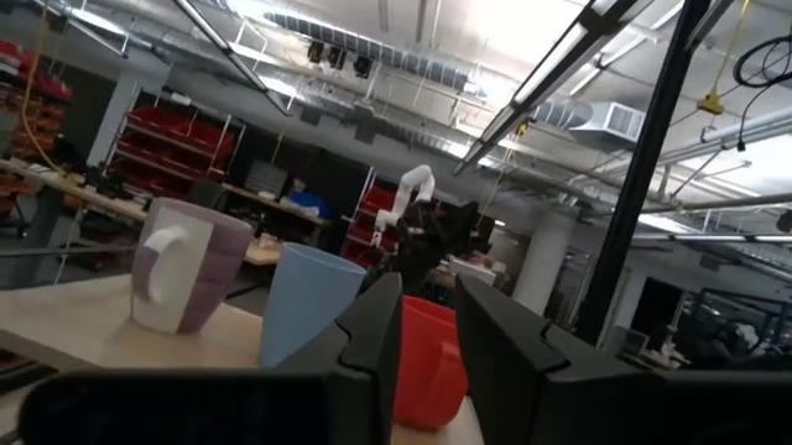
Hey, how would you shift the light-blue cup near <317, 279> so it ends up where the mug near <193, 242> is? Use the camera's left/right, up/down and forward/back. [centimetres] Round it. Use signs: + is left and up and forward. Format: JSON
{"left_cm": 10, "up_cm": 3, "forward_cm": -1}
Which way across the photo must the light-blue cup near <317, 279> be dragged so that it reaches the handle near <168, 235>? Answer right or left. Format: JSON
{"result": "left"}
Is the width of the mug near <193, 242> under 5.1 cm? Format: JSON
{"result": false}
